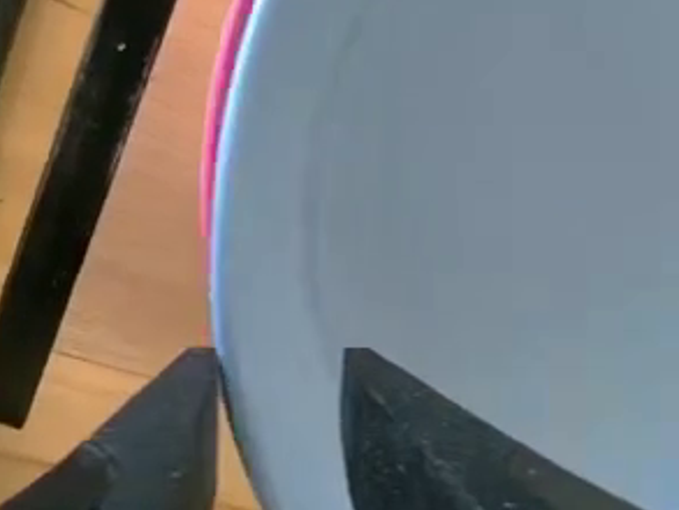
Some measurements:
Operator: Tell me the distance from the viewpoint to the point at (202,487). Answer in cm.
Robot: 8.1 cm
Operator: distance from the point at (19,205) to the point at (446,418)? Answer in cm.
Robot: 24.6 cm
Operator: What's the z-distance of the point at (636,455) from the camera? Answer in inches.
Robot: 6.5 in
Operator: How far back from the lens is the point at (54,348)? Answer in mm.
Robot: 302 mm
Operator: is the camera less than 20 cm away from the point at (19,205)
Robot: No
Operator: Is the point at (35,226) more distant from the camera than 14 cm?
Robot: Yes
